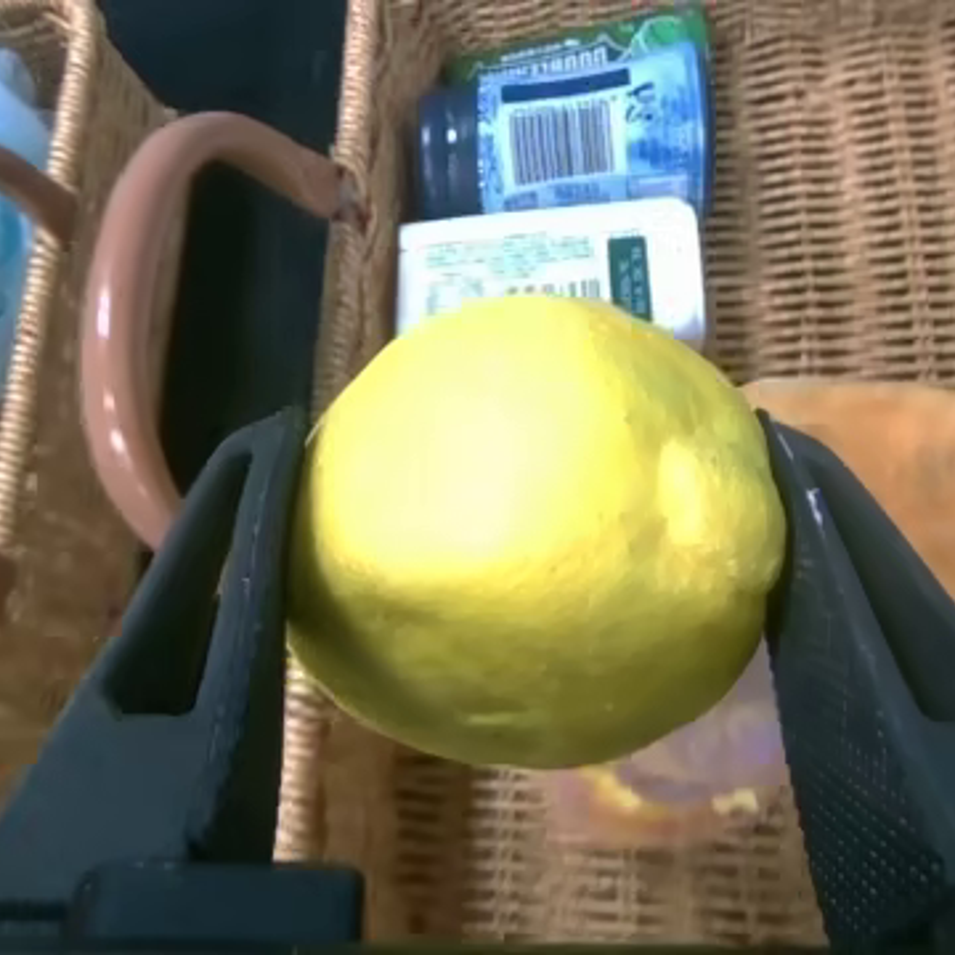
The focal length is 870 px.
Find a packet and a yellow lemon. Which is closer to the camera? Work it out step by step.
Packet: pixel (553, 253), depth: about 22.3 cm
Yellow lemon: pixel (531, 534), depth: about 9.6 cm
Depths: 9.6 < 22.3
Closer: yellow lemon
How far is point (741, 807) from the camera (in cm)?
18.3
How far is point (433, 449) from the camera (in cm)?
10.5
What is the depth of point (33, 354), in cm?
22.5
